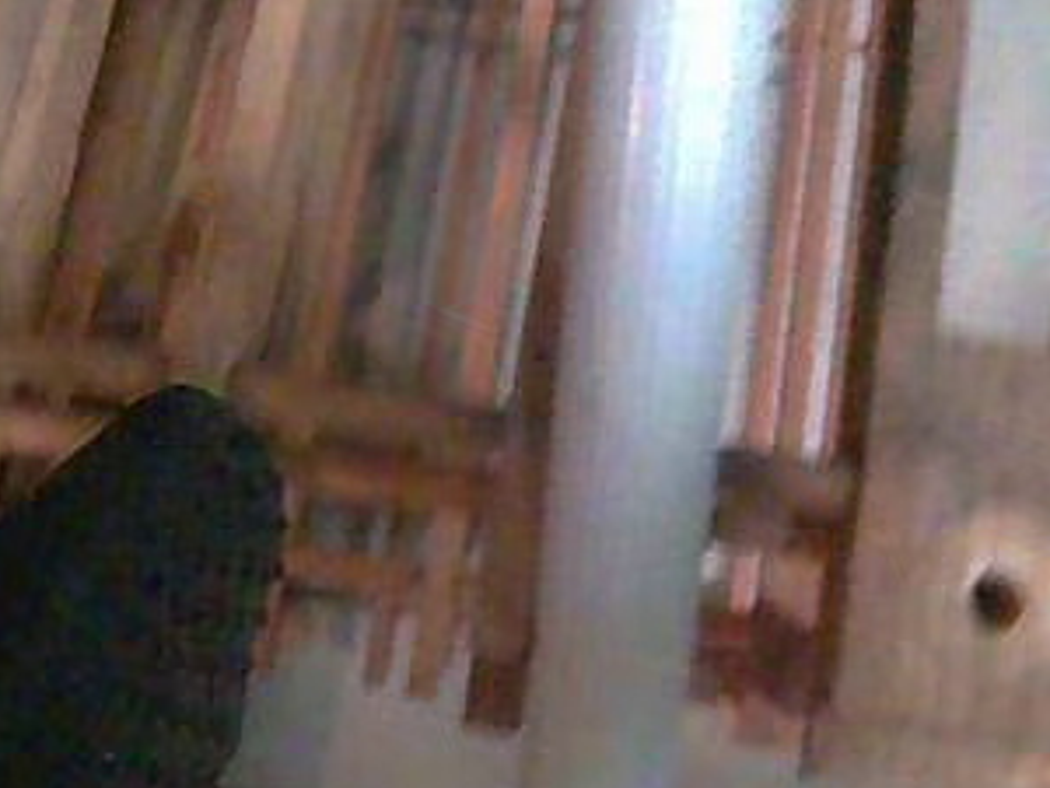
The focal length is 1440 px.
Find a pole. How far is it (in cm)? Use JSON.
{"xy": [694, 47], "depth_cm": 14.3}
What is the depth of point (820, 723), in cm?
17.4
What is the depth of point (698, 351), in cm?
15.6
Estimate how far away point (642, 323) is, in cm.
15.2
